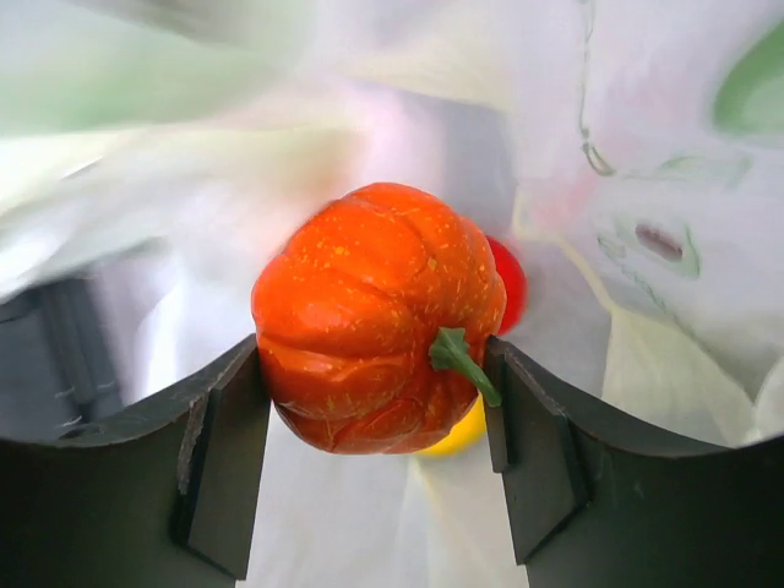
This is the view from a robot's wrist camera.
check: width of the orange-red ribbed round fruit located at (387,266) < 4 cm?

No.

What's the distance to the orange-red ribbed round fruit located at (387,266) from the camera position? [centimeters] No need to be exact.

12 cm.

